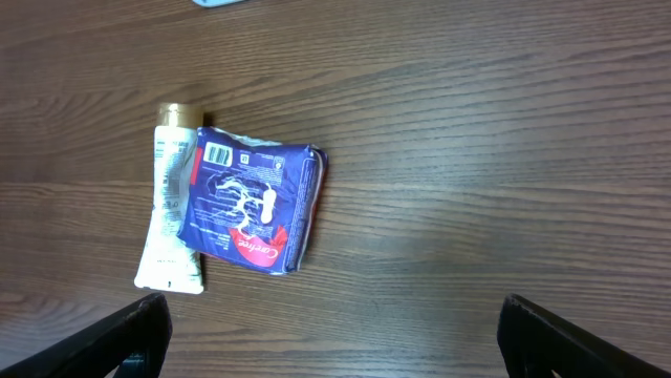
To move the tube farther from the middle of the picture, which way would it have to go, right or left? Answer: left
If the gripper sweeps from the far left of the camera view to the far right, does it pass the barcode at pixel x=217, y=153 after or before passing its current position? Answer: before
